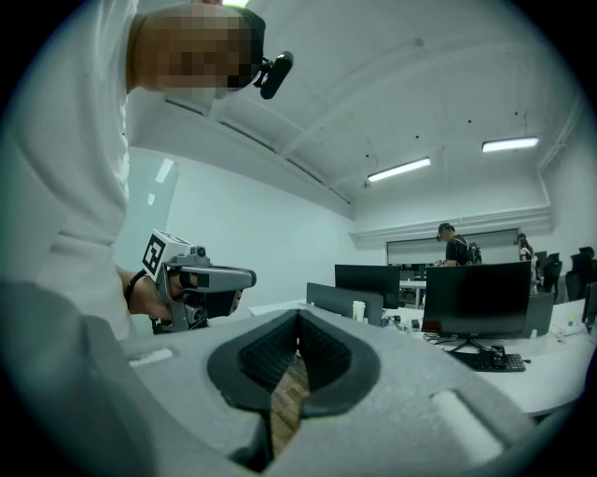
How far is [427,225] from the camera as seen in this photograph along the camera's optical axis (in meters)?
2.50

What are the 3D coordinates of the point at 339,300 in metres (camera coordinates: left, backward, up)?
(-0.369, -1.193, -0.571)

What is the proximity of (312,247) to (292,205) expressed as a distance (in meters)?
0.97

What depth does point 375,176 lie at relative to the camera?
7.930 feet

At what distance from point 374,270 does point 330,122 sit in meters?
2.43

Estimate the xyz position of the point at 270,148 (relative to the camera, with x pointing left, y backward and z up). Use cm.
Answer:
(57.6, -255.4, 181.5)

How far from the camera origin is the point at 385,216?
3.58m

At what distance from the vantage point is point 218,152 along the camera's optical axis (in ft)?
6.20

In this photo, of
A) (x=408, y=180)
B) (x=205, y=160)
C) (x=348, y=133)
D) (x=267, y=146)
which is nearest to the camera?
(x=205, y=160)

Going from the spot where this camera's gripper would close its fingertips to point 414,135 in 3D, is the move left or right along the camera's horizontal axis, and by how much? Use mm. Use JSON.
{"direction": "right", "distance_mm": 2169}

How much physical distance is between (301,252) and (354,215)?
259.9cm

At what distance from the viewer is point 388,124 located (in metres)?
1.79

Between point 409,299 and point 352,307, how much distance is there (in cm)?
365.9

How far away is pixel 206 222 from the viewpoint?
1.69m

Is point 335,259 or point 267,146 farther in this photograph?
point 335,259

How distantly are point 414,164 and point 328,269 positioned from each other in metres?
2.75

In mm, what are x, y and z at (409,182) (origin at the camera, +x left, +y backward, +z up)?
(-2985, -3087, 1507)

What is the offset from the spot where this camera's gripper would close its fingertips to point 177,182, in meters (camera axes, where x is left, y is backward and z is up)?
(1.602, -1.360, 0.797)

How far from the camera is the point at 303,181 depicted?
3.09 metres

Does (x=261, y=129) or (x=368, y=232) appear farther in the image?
(x=368, y=232)

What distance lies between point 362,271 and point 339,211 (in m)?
2.90

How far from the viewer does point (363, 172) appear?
9.567 ft

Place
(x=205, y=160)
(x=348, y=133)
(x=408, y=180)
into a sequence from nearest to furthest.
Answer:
1. (x=205, y=160)
2. (x=348, y=133)
3. (x=408, y=180)

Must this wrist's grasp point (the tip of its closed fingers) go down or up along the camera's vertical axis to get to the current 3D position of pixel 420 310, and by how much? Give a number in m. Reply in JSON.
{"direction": "down", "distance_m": 0.688}

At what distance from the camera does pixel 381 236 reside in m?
3.71

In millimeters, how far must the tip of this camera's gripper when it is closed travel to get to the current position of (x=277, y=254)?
2301
